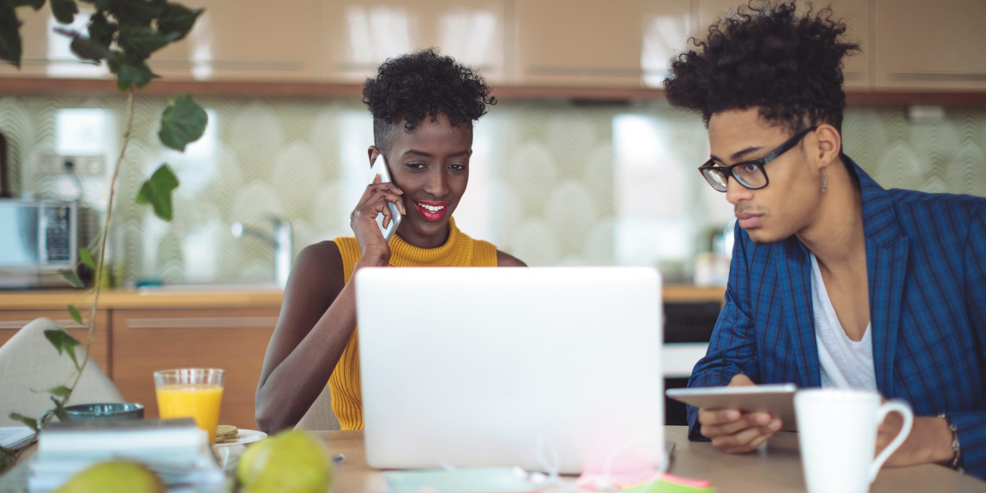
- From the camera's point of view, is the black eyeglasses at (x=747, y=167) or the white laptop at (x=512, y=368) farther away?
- Probably the black eyeglasses.
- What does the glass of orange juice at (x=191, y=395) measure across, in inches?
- 2.7 in wide.
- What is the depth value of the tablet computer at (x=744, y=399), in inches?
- 53.0 in from the camera.
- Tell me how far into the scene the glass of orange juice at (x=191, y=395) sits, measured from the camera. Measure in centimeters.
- Roughly 142.2 cm.
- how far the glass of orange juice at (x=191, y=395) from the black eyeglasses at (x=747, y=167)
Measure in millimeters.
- 820 mm or so.
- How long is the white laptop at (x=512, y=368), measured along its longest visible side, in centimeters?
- I'd put the white laptop at (x=512, y=368) at 31.1 cm.
